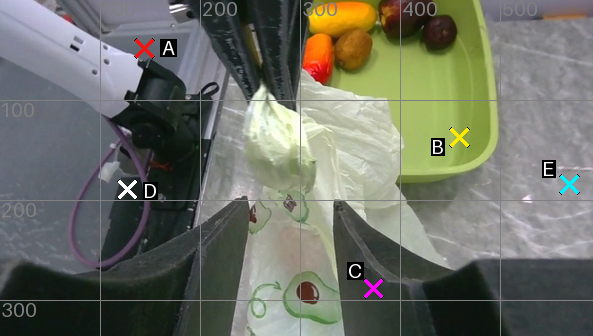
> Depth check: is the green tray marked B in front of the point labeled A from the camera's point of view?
Yes.
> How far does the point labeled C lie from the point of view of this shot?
0.068 meters.
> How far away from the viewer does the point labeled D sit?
0.486 meters.
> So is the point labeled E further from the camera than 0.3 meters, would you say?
Yes.
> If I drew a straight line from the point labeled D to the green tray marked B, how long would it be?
0.483 meters.
